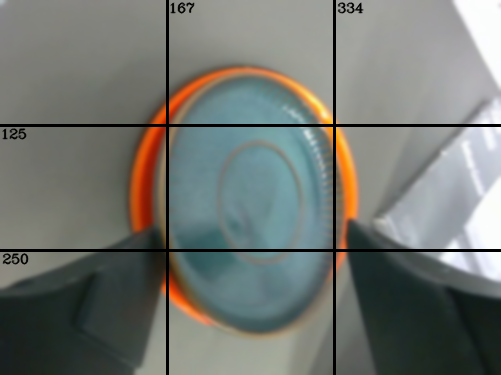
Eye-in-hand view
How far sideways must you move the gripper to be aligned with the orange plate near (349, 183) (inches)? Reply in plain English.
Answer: The left/right displacement of the orange plate near (349, 183) relative to the tool tip is 3 inches to the right.
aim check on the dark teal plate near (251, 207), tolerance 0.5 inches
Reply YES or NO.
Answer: NO
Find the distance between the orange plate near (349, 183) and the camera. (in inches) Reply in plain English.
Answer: Relative to the camera, the orange plate near (349, 183) sits at a depth of 9 inches.
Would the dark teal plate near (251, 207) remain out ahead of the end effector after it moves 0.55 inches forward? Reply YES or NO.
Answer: YES
